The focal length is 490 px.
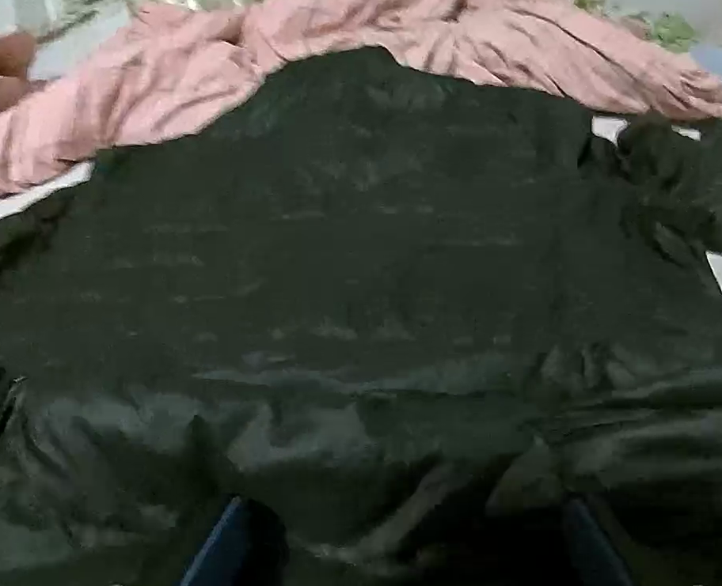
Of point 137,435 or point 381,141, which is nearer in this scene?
point 137,435

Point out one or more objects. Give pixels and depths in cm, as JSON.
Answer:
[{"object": "crumpled pink duvet", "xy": [337, 13], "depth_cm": 66.1}]

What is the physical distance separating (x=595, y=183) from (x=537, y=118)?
0.366 ft

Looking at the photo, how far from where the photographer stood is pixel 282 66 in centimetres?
50.2

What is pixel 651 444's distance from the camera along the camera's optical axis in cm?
11.3

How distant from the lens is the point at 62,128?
0.612 meters

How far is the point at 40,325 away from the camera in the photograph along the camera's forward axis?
0.263 m

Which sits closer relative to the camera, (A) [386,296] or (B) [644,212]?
(A) [386,296]

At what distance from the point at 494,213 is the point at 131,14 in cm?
129.9

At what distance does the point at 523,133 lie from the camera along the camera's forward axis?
0.386 metres

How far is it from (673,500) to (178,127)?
0.637m

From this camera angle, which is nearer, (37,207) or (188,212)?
(188,212)

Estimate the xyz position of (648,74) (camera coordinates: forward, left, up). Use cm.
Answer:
(43.3, -30.7, 25.8)

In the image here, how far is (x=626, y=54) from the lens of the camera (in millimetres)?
446

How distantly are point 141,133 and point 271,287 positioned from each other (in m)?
0.515

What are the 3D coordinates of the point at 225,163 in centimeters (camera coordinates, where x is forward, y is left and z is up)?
(45.0, 13.2, 12.8)

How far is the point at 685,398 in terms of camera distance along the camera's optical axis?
122 mm

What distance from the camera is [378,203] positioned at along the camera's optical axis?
1.037 ft
